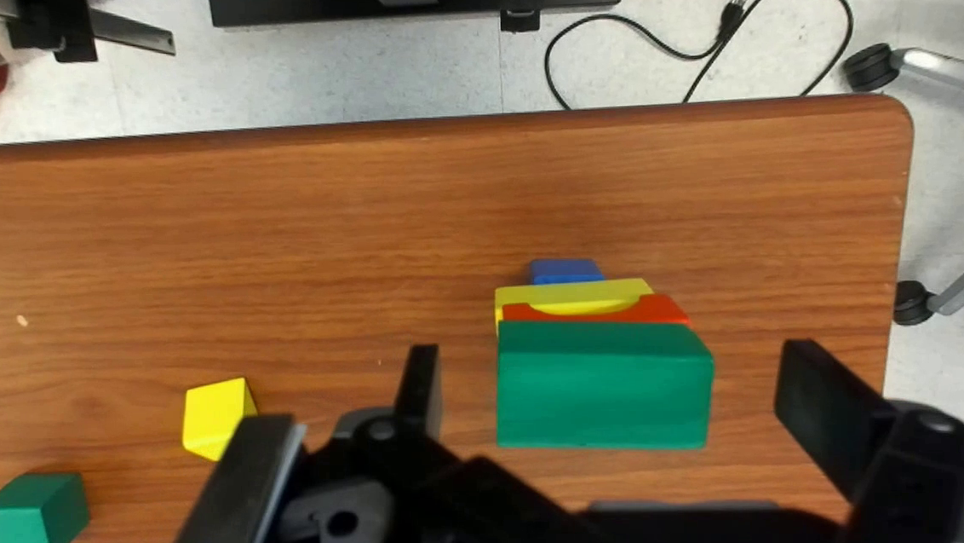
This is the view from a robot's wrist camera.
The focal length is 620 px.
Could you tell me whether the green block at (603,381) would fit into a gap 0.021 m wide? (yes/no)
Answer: no
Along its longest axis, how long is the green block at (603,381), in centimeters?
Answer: 6.2 cm
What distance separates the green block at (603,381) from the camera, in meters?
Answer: 0.182 m
